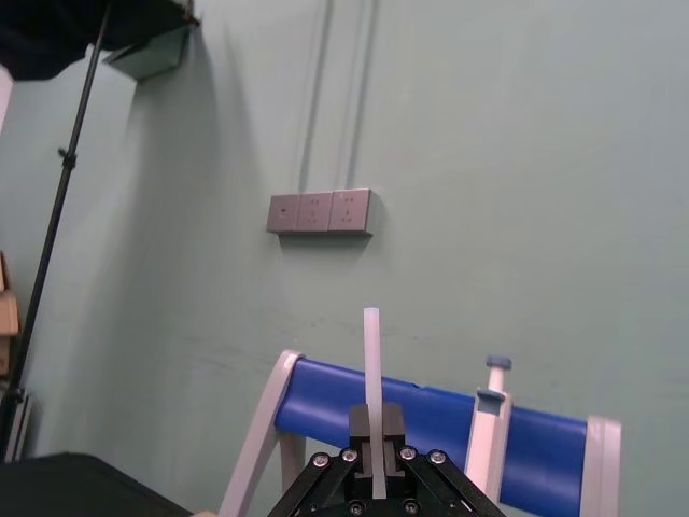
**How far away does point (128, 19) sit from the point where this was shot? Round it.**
By my estimate, point (128, 19) is 1.21 m from the camera.

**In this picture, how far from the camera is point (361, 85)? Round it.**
By my estimate, point (361, 85) is 0.97 m from the camera.

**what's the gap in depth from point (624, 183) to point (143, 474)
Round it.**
Relative to the camera, point (143, 474) is deeper than point (624, 183) by 0.48 m.

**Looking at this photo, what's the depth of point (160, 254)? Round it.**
Looking through the camera, point (160, 254) is about 1.27 m away.

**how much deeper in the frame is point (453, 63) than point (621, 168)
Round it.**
The camera's distance to point (453, 63) is greater than its distance to point (621, 168) by 0.19 m.

